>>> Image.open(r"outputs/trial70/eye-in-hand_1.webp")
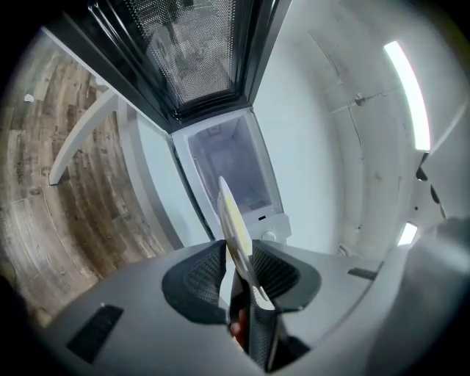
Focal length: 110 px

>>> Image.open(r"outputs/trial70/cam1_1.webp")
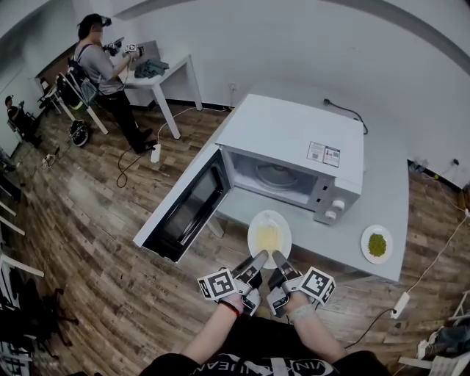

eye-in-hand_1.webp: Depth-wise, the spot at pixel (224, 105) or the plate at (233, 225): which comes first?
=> I'd say the plate at (233, 225).
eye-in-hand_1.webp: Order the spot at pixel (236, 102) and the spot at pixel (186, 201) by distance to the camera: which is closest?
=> I'd say the spot at pixel (236, 102).
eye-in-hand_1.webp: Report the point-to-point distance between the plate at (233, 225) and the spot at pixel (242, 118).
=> 296 millimeters
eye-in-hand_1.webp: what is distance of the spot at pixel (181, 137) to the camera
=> It's about 264 millimeters away.
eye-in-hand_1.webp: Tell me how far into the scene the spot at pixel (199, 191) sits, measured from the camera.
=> It's about 298 millimeters away.
